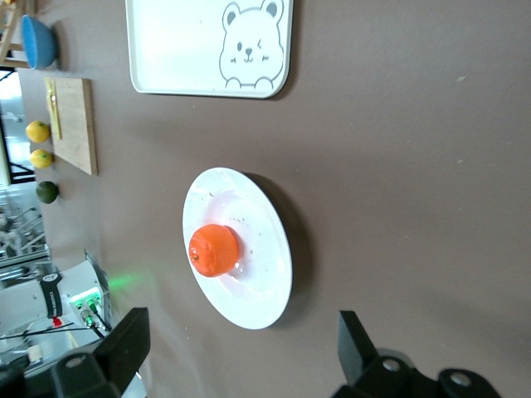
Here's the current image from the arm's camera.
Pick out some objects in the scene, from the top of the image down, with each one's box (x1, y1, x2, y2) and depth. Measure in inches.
1. white bear tray: [126, 0, 293, 98], 16.1 in
2. blue bowl: [22, 15, 58, 70], 33.4 in
3. wooden cutting board: [45, 77, 97, 175], 33.3 in
4. yellow knife: [45, 77, 62, 140], 37.5 in
5. yellow lemon: [26, 121, 51, 143], 40.9 in
6. yellow lemon: [30, 149, 53, 168], 43.3 in
7. white plate: [183, 167, 292, 329], 17.9 in
8. orange fruit: [188, 224, 239, 277], 17.2 in

